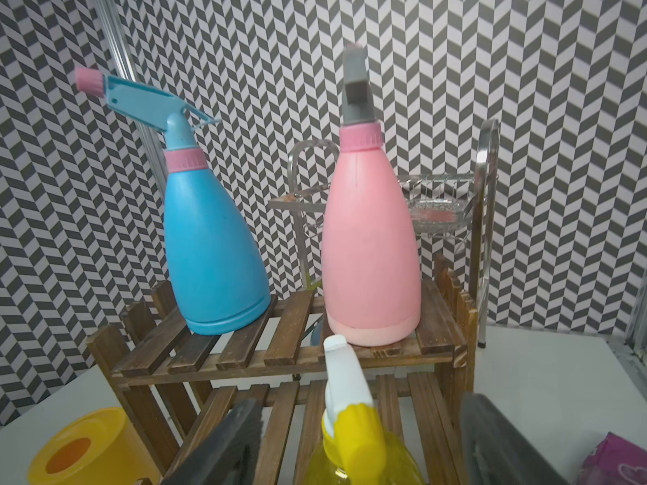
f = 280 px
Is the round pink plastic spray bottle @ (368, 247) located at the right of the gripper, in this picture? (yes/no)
Yes.
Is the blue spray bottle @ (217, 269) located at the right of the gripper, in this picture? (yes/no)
No.
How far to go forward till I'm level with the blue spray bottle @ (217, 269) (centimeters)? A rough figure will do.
The blue spray bottle @ (217, 269) is 14 centimeters ahead.
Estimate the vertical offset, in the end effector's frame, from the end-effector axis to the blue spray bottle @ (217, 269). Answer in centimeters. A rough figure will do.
In the end effector's frame, the vertical correction needed to align with the blue spray bottle @ (217, 269) is 3 centimeters down.
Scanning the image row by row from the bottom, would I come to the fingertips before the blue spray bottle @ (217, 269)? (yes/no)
Yes.
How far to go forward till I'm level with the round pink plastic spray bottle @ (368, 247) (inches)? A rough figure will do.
Roughly 4 inches.
